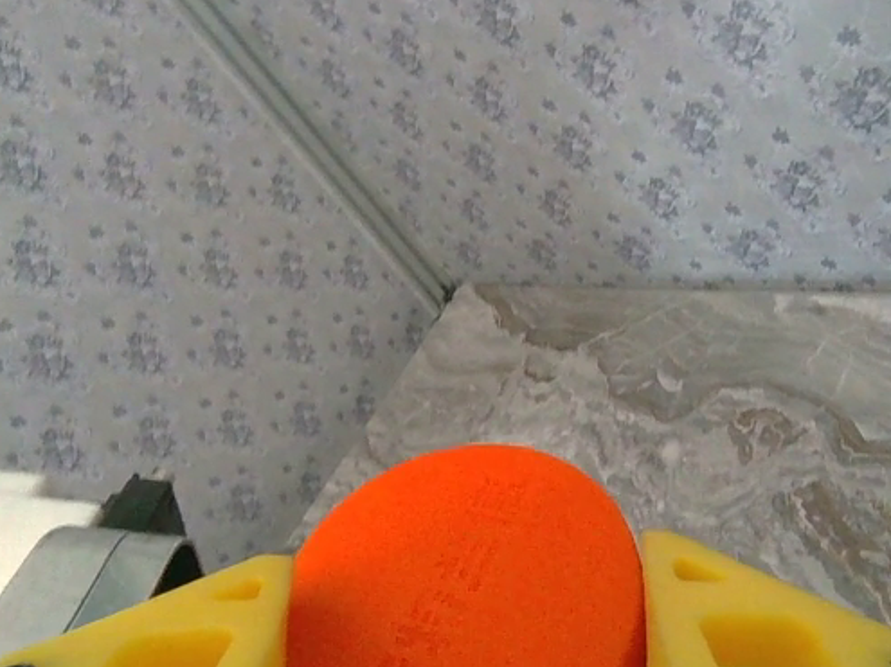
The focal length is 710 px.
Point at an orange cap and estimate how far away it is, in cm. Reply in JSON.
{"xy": [467, 608], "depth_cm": 7.6}
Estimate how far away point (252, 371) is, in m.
0.780
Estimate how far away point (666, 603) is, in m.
0.074
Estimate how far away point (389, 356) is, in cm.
90.4
